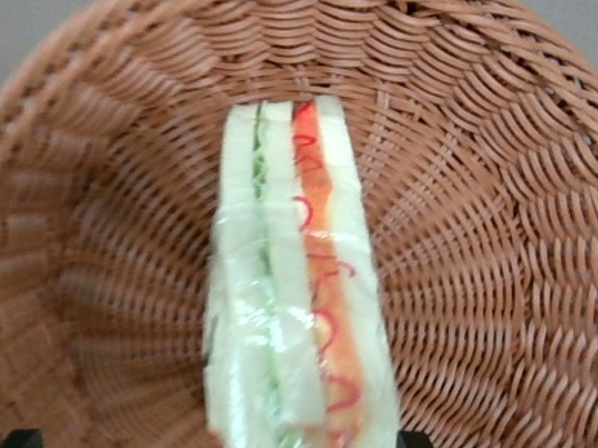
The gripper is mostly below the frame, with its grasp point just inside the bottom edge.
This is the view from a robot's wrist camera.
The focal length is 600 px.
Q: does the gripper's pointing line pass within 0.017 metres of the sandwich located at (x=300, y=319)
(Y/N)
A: N
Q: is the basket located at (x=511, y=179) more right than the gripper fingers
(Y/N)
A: Y
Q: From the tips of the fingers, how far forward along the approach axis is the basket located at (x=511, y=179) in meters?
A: 0.110 metres
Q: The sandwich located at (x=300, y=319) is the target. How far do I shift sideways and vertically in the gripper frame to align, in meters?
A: right 0.022 metres, up 0.029 metres
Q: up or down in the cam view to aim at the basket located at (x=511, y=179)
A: up
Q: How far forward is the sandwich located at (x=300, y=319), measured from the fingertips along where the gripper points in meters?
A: 0.020 metres
